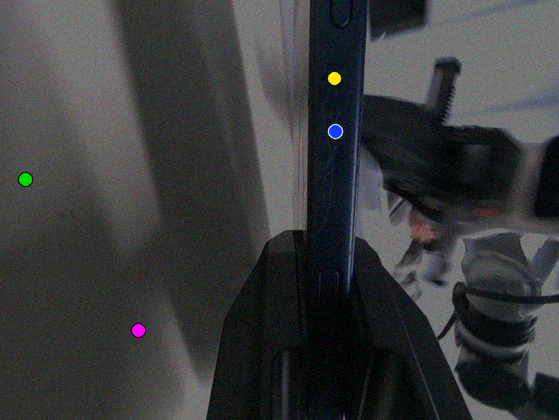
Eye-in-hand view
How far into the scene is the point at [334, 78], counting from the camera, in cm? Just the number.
6.4
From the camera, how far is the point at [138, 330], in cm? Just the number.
8.8
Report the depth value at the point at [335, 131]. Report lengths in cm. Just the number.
6.5
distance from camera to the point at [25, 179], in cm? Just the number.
6.9
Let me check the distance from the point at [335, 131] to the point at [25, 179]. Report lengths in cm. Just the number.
6.3
